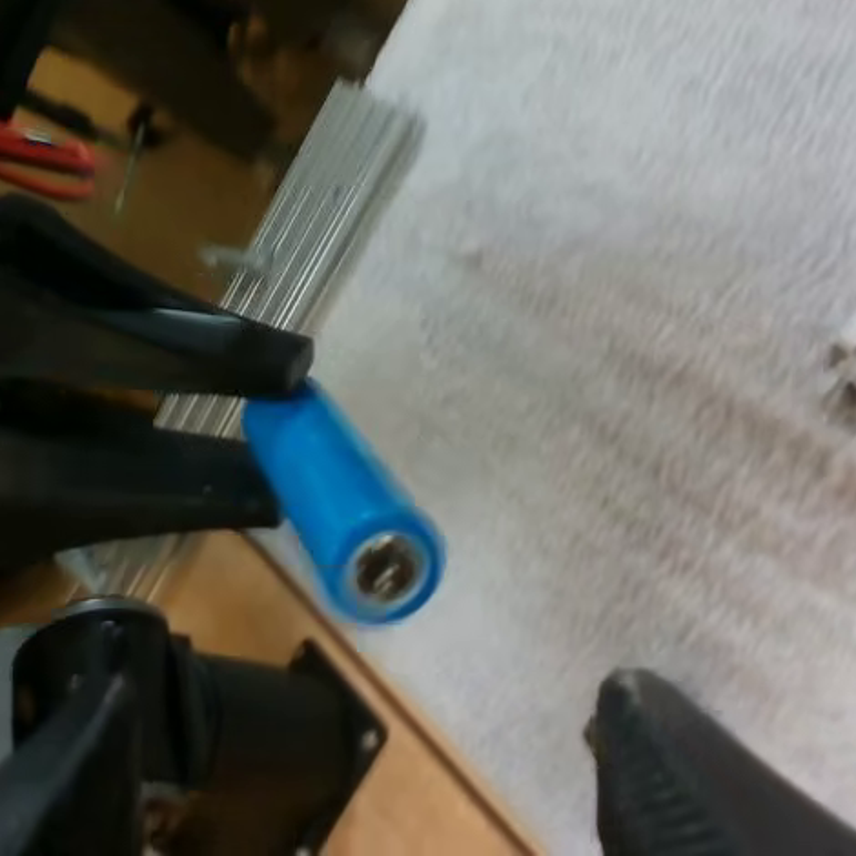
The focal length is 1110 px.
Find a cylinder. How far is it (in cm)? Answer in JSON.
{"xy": [345, 501], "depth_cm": 16.3}
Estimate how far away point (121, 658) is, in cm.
47.7
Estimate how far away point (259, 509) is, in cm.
20.8
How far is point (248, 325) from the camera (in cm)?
21.3
